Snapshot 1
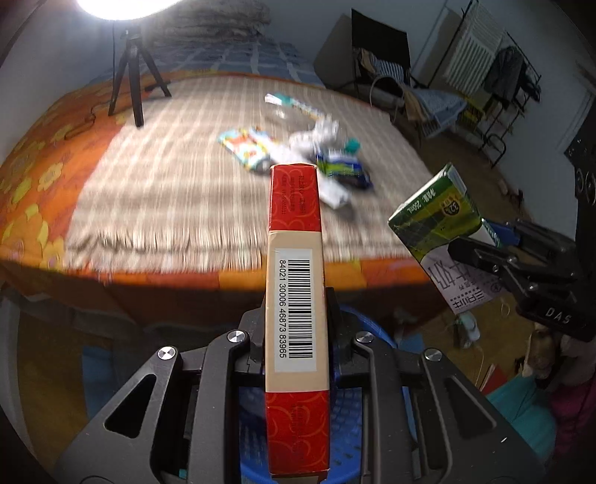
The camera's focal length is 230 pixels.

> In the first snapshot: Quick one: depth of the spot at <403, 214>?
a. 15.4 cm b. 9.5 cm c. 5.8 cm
a
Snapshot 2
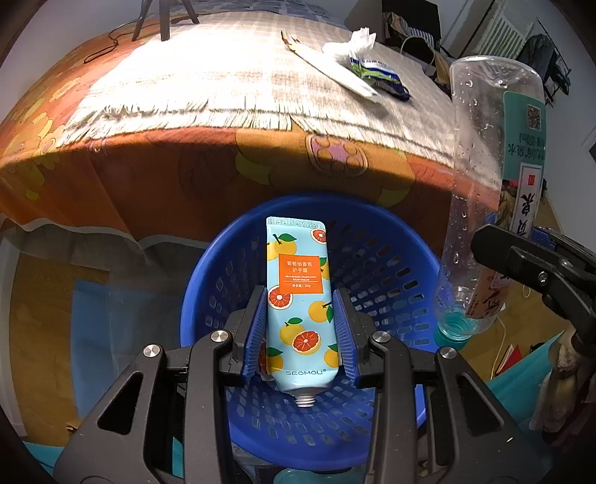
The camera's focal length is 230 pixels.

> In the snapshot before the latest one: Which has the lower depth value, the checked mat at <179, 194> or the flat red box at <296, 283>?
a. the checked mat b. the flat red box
b
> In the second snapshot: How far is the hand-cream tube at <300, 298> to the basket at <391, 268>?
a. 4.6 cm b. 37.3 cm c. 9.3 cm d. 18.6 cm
d
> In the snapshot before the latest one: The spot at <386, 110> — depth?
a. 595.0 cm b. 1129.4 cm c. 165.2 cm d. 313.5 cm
c
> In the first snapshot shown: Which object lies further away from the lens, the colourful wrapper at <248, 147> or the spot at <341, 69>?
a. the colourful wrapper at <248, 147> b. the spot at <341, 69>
b
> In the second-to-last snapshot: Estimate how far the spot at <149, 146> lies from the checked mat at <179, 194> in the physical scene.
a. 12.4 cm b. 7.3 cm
a
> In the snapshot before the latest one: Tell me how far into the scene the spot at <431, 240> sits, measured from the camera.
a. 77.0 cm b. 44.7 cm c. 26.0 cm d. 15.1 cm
d
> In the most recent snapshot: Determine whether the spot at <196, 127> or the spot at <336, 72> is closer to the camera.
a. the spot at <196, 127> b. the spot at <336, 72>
a
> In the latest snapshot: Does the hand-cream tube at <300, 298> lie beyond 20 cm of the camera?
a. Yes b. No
b
